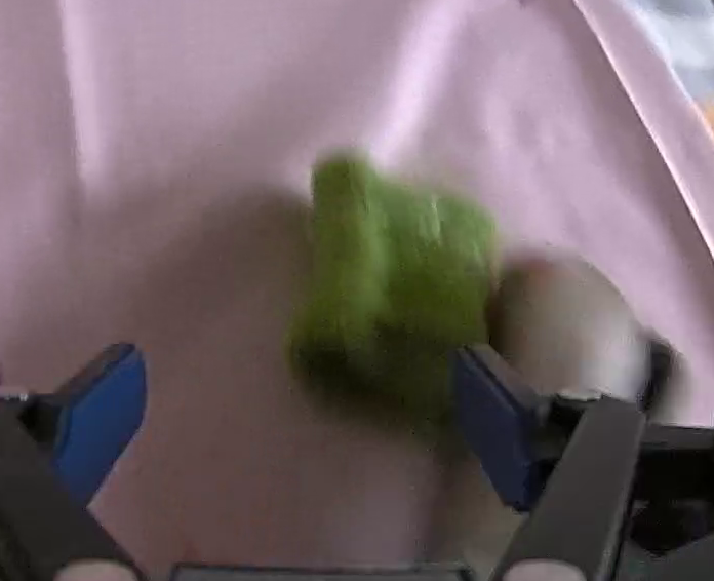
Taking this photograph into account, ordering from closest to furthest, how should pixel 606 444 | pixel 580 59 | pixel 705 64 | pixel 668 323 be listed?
pixel 606 444 → pixel 668 323 → pixel 580 59 → pixel 705 64

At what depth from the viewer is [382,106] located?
0.271m

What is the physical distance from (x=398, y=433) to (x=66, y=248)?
10.8cm

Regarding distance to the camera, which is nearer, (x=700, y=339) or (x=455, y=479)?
(x=455, y=479)

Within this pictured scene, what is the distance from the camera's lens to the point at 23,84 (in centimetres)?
21.8

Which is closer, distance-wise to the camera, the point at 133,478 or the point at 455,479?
the point at 133,478

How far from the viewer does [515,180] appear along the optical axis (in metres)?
0.282

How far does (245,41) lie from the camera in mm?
262

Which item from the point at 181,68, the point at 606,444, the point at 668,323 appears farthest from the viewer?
the point at 668,323

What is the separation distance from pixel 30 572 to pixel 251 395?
143mm

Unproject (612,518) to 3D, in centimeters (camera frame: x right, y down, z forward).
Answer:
(2.6, 2.4, 7.3)

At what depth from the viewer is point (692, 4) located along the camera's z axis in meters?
0.609

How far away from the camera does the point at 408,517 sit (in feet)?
0.687

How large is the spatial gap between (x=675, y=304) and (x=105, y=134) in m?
0.220

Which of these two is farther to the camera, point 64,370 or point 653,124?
point 653,124

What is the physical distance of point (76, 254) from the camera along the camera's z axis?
20.3 cm

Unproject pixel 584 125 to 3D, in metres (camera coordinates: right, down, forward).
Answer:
(0.098, -0.068, 0.313)

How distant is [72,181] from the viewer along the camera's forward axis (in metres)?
0.211

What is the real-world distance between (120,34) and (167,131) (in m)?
0.043

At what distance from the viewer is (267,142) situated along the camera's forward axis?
245mm

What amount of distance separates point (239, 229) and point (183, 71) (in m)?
0.062

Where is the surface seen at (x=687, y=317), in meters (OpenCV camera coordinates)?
(0.132, 0.014, 0.287)

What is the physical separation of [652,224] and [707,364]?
0.063m
